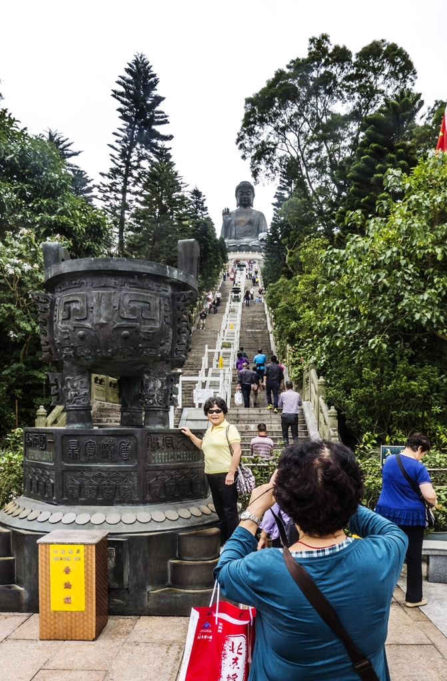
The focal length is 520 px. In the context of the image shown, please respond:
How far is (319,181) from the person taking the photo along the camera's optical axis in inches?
953

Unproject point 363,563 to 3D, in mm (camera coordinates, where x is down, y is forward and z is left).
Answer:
(635, 1477, -398)

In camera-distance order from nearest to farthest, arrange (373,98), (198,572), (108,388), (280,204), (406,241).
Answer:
(198,572) < (406,241) < (108,388) < (373,98) < (280,204)

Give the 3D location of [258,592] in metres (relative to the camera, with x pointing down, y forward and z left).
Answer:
(0.72, 1.48, -0.10)

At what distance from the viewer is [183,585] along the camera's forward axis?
3914 mm

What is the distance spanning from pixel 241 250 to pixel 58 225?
40.0 metres

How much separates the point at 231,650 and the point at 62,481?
292cm

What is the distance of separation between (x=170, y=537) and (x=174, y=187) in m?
22.4

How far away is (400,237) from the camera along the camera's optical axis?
904 cm

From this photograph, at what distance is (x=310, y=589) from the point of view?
4.60 feet

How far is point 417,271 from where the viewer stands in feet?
30.3

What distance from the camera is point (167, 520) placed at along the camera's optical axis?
414 centimetres

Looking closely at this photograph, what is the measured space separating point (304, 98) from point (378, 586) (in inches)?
1014

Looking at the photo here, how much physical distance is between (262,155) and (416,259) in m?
17.5

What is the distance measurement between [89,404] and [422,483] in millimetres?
2866

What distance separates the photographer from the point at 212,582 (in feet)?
13.1

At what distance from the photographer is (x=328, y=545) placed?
149 centimetres

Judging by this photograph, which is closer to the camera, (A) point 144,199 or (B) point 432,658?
(B) point 432,658

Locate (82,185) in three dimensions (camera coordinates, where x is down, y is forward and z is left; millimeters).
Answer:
(-9874, 32969, 8922)

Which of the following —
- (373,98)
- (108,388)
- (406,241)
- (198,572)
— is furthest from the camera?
(373,98)

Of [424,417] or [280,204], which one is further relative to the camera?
[280,204]

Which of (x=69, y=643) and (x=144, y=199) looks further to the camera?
(x=144, y=199)

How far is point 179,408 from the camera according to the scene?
42.5 feet
